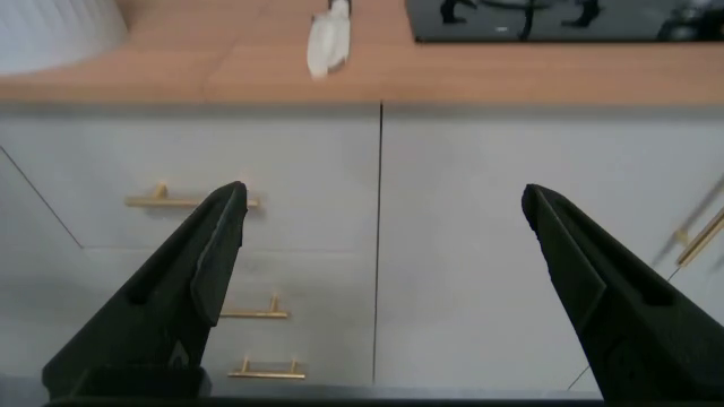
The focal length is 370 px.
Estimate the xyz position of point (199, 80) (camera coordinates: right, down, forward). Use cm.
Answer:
(-13.9, -10.6, 31.8)

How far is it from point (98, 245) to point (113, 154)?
20.6 centimetres

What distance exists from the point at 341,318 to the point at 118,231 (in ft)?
1.253

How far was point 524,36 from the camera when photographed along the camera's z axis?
1.212 ft

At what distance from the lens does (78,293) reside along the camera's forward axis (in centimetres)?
64.0

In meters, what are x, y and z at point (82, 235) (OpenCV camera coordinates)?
(-0.389, 0.047, 0.511)

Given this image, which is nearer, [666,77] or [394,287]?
[666,77]

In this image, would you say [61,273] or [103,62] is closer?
[103,62]

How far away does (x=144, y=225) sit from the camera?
19.23 inches

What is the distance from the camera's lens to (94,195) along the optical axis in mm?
447

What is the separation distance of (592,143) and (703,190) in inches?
6.58

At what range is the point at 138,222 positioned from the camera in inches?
19.02

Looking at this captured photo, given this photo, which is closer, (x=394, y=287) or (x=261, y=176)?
(x=261, y=176)

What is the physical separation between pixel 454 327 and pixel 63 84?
0.677m

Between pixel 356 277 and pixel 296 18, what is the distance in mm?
367

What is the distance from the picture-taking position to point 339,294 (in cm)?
61.1

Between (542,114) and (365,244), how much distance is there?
271 mm

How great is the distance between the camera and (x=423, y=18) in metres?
0.399

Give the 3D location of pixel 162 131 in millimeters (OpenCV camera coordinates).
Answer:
(-201, -72, 373)

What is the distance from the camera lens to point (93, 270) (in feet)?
1.899

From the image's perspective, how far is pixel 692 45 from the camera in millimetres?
367
